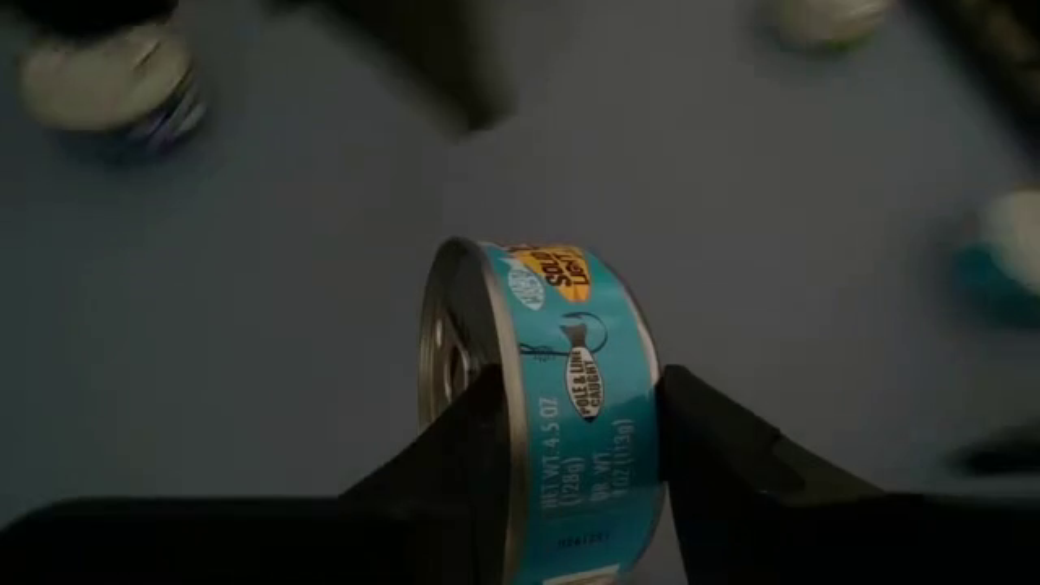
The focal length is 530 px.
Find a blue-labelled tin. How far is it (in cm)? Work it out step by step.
Position in the image: (998, 254)
Opposite edges: (997, 199), (997, 319)
Size in pixels = 319 - 199 = 120 px
Actual size ~ 7.3 cm
Depth = focal length * actual size / size in pixels = 530 * 7.3 / 120 = 32.2 cm
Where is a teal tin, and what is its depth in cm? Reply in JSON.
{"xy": [528, 306], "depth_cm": 9.7}
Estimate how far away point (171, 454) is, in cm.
24.2
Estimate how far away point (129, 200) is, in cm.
28.9
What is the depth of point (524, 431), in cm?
8.6
